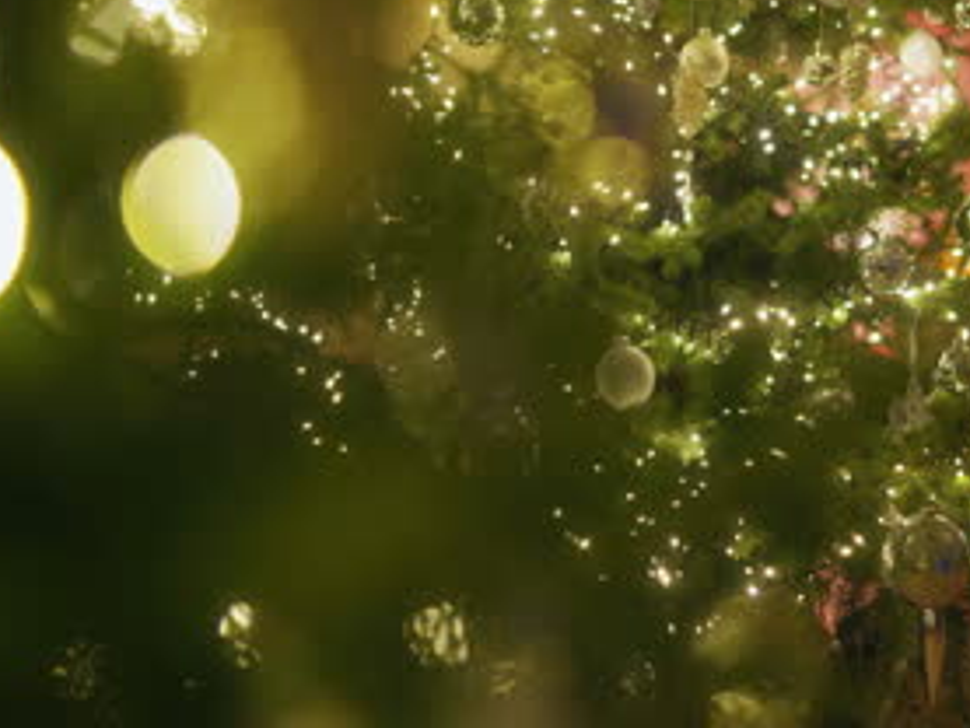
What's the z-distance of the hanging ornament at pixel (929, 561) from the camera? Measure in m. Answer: 1.94 m.
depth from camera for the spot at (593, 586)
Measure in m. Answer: 1.65 m.
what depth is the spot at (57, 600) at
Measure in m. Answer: 1.52 m.
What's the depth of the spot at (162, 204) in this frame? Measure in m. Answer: 1.51 m.
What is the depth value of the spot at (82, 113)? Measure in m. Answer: 1.51 m.
